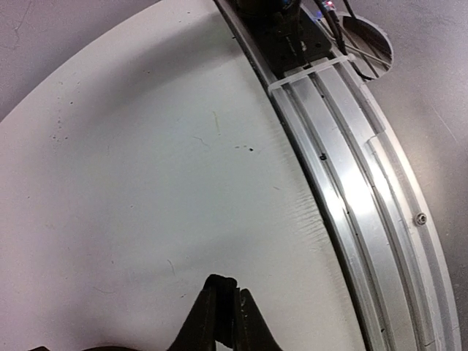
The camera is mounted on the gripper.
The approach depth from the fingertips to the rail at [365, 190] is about 0.10 m.
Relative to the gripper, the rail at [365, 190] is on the right.
